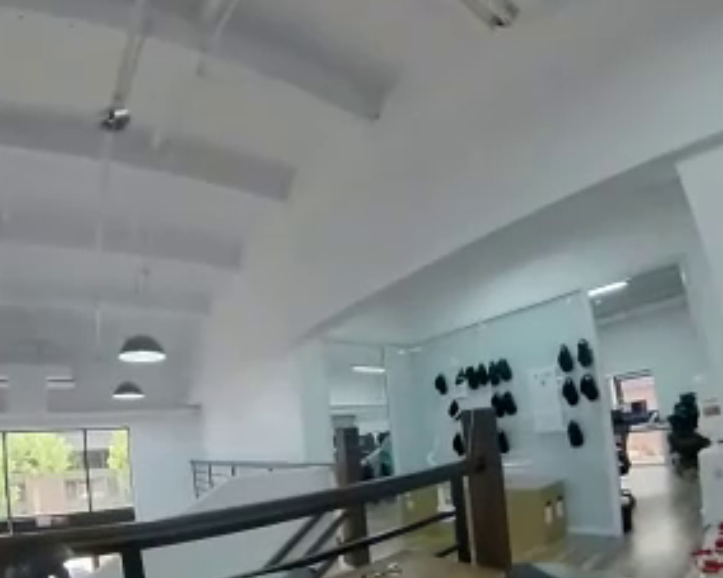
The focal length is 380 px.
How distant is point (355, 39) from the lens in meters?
2.558

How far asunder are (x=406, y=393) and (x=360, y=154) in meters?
3.078

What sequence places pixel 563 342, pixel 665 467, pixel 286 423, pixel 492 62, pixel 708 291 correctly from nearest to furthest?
1. pixel 492 62
2. pixel 708 291
3. pixel 563 342
4. pixel 286 423
5. pixel 665 467

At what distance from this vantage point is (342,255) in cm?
311.3

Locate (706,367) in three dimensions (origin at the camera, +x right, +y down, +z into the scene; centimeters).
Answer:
(283.1, 50.6, 240.5)

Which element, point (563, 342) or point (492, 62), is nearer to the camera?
point (492, 62)

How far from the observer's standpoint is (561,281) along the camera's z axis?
357.3 cm

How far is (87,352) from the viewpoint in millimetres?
5706

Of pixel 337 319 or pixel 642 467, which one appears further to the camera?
pixel 642 467

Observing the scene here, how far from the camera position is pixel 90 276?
15.911 ft

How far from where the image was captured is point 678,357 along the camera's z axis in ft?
17.286

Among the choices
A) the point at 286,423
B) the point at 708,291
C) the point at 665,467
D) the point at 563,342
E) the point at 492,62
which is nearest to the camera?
the point at 492,62

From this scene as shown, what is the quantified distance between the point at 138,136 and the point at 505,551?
4179 millimetres

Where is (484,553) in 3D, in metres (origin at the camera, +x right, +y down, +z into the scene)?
(0.642, 1.394, 1.655)

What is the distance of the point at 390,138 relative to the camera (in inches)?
112.55

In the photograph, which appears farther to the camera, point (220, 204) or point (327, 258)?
point (220, 204)

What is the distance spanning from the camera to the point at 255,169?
12.953ft

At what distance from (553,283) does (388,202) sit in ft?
6.654

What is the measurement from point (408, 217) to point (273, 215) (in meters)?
2.350

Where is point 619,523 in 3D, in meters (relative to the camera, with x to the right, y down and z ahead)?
(2.353, 2.050, 2.584)

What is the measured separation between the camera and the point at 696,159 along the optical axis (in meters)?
1.251

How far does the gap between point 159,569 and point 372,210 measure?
276.4 centimetres

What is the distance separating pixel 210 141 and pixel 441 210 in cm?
233.2
